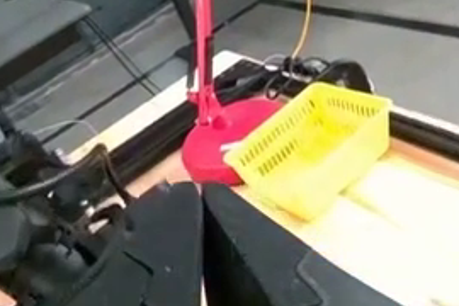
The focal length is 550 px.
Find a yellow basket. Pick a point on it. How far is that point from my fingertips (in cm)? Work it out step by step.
Where the fingertips would meet: at (203, 204), depth ≈ 10.9 cm
Yellow basket: at (322, 118), depth ≈ 65.9 cm
Ahead = object depth − fingertip depth = 65.9 − 10.9 = 55.0 cm
Right of the fingertips ≈ 19.5 cm
Down from the fingertips ≈ -1.0 cm
Distance = √(ahead² + right² + down²) = √(55.0² + 19.5² + (-1.0)²) = 58.4 cm
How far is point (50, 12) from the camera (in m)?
1.257
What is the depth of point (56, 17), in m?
1.185
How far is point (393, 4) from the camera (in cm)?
280.6
